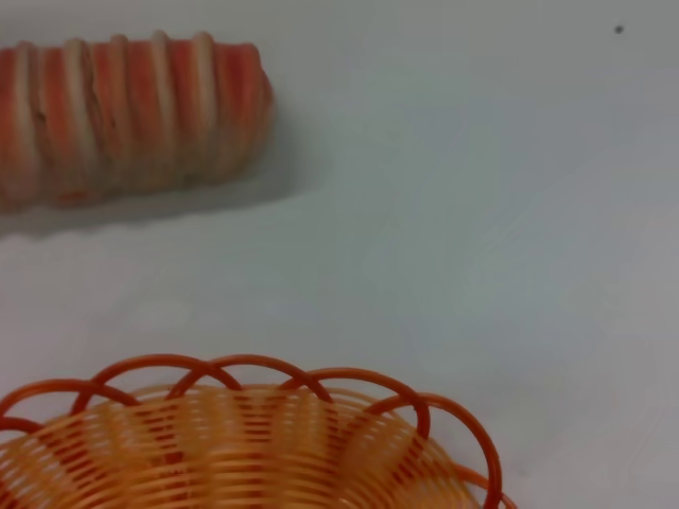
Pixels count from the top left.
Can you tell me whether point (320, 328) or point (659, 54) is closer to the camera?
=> point (320, 328)
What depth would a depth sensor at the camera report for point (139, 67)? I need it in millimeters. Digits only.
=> 243
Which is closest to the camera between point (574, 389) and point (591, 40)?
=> point (574, 389)
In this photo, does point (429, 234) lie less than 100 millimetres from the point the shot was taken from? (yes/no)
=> no
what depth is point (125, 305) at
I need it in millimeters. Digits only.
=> 244
